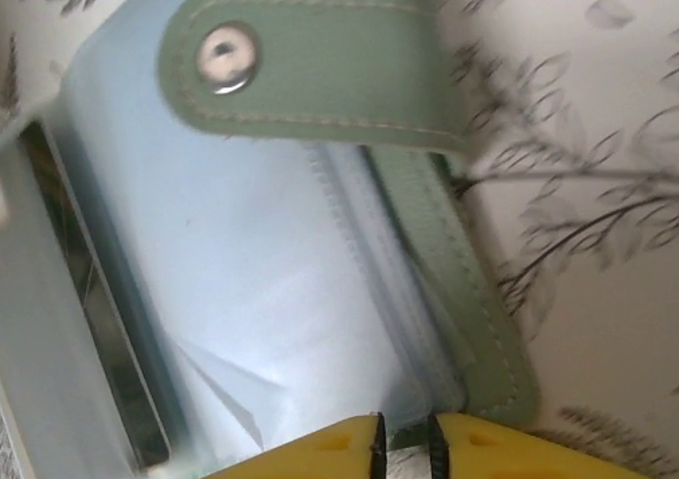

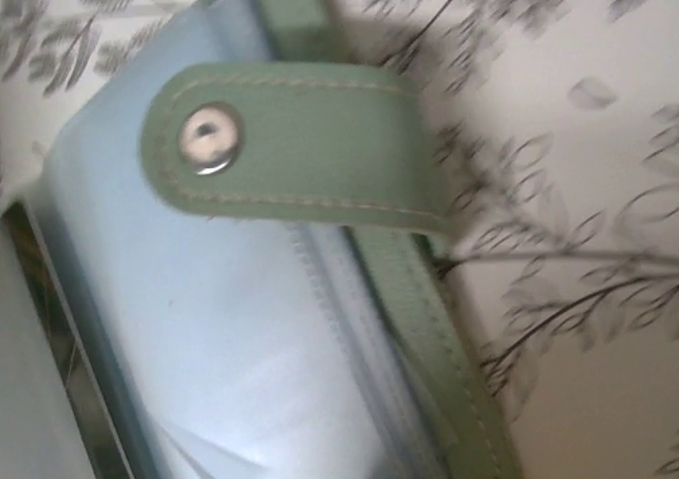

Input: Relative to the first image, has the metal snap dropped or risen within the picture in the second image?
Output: dropped
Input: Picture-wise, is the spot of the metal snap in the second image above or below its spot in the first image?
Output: below
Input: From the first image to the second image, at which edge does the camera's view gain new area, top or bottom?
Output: top
